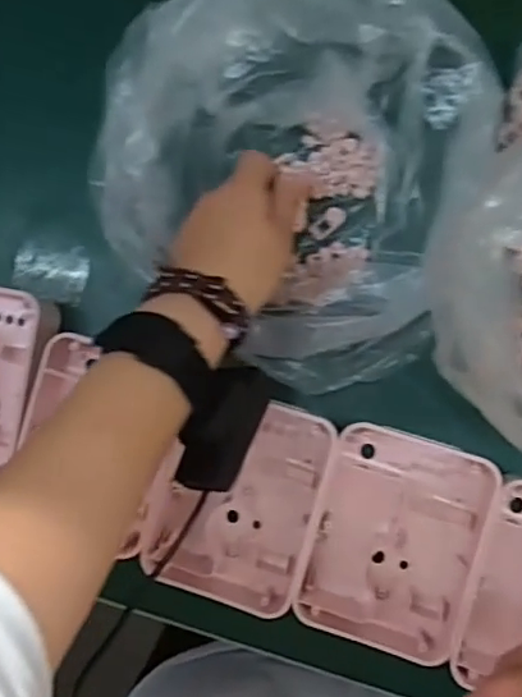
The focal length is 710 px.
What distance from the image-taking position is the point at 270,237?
39.1 cm

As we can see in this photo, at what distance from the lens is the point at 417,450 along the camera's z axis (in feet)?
1.511

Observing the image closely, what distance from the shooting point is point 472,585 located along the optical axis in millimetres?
418

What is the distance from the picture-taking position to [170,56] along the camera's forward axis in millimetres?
403

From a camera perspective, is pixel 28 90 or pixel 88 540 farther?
pixel 28 90

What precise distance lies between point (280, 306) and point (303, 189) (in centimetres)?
8.0

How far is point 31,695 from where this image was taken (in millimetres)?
268

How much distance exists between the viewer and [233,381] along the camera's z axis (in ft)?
1.236

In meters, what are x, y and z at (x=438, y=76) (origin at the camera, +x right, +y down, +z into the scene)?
(0.098, -0.150, 0.395)

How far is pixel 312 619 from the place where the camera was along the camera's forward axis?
0.430 metres

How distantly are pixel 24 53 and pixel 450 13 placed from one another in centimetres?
50.5

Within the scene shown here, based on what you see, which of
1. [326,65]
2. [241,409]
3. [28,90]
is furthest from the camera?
[28,90]

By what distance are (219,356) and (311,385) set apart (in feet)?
0.367

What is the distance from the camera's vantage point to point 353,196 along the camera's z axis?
0.463 metres

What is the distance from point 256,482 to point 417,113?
0.250 m

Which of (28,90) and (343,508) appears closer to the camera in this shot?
(343,508)

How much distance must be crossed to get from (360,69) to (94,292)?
0.233m

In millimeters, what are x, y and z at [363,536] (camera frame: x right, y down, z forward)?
(66, 120, 452)

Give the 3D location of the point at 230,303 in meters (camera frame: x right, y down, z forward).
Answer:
(-0.015, -0.023, 0.365)

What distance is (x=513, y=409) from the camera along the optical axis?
1.219 ft

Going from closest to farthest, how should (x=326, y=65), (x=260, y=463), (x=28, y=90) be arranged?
(x=326, y=65) → (x=260, y=463) → (x=28, y=90)

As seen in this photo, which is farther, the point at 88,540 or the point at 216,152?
the point at 216,152

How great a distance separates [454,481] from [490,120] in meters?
0.219
